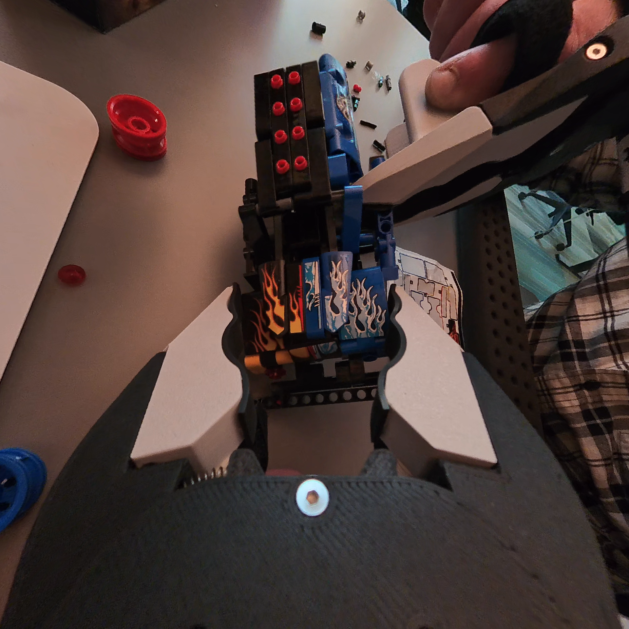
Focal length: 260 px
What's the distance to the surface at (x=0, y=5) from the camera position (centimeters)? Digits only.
16.2

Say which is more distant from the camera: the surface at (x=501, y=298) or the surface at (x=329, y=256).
surface at (x=501, y=298)

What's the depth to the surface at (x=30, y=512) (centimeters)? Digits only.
11.2

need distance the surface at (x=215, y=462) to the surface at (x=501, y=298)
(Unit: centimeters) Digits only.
34.2

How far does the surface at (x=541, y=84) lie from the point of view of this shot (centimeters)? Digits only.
9.9

